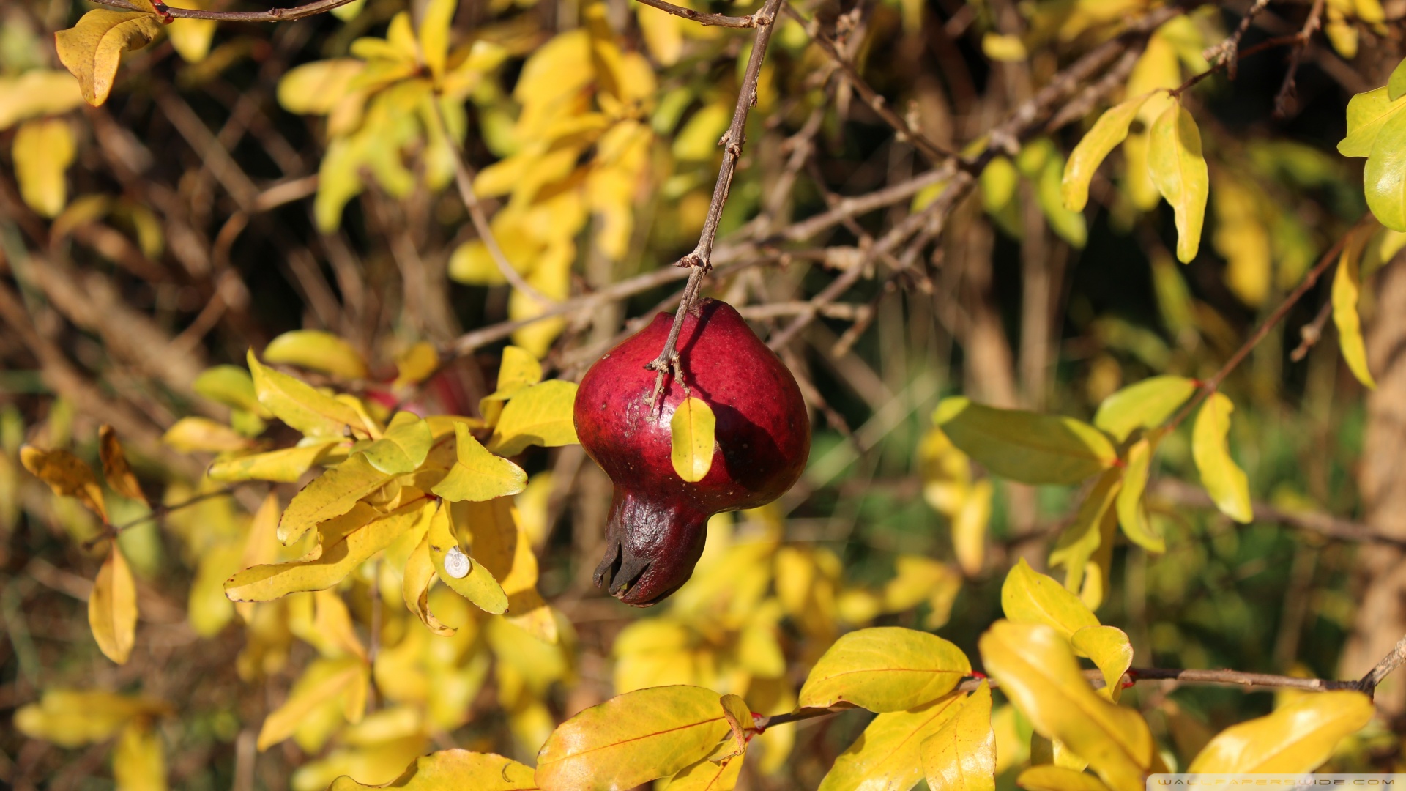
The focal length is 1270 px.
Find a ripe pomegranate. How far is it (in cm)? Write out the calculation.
Pixel: (643, 442)
Endpoints: (620, 600), (738, 316)
Apparent span = sqrt((738 - 620)**2 + (600 - 316)**2) = 308 px
Actual span ~ 7.8 cm
Distance from the camera = focal length * actual span / apparent span = 1270 * 7.8 / 308 = 32.2 cm
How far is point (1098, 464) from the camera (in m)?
0.390
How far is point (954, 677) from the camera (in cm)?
33.0
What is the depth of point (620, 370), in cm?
31.9
